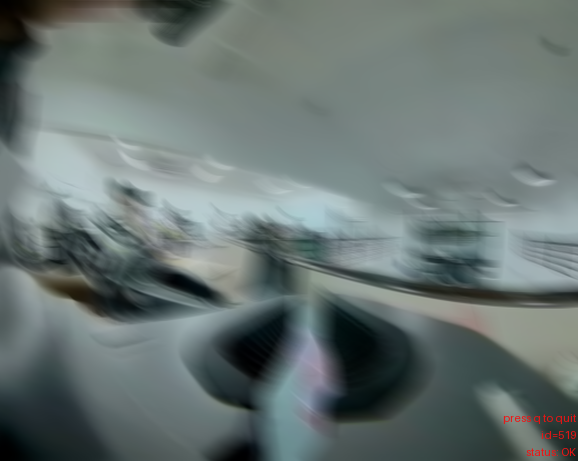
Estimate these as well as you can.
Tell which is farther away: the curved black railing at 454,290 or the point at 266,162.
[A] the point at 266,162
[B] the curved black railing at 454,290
[A]
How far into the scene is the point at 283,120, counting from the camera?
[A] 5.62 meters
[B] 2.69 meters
[B]
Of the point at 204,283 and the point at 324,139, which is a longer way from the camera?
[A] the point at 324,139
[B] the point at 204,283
[A]
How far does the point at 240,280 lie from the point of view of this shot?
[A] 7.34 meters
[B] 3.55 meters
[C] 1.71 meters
[C]
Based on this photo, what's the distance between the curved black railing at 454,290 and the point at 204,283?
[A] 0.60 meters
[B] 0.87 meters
[B]
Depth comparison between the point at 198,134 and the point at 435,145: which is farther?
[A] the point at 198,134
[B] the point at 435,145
[B]
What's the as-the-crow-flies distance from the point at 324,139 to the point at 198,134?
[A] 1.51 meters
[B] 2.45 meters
[B]
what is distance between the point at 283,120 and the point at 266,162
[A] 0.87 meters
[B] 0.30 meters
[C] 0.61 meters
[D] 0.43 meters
[A]
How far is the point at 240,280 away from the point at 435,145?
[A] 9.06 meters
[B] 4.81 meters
[B]
